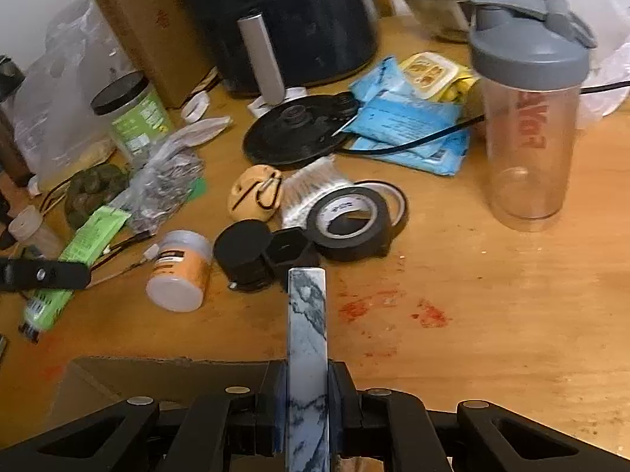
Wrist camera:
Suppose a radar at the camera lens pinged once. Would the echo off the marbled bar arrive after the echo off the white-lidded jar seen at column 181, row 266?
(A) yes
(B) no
(B) no
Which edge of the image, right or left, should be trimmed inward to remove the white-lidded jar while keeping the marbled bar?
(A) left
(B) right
(A) left
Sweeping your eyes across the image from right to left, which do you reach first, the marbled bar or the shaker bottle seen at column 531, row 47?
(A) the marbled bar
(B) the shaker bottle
(B) the shaker bottle
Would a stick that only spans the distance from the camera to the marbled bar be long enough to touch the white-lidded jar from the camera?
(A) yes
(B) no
(B) no
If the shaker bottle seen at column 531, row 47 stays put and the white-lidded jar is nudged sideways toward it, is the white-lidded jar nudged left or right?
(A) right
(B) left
(A) right
